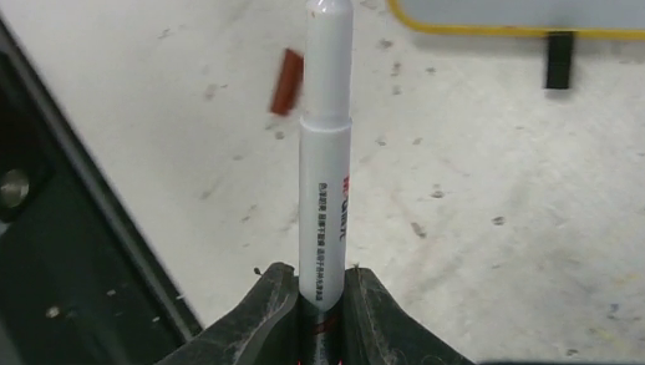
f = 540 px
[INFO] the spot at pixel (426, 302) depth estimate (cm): 31
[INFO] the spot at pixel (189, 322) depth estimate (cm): 37
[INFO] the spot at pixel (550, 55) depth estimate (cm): 26
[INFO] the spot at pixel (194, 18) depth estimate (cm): 39
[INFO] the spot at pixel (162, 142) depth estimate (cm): 39
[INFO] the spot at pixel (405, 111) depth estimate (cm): 32
